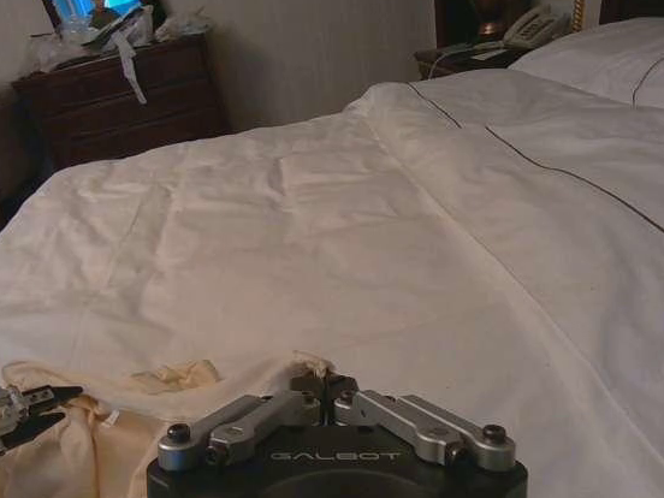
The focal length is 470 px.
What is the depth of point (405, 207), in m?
0.866
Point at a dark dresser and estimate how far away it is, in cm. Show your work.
Pixel: (89, 116)
Endpoints: (36, 123), (214, 83)
Size in pixels = √((214 - 36)² + (123 - 83)²) = 182 px
Actual size ≈ 112.3 cm
Depth = focal length × actual size / size in pixels = 470 × 112.3 / 182 = 290.0 cm
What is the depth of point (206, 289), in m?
0.780
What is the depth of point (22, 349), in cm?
72.4
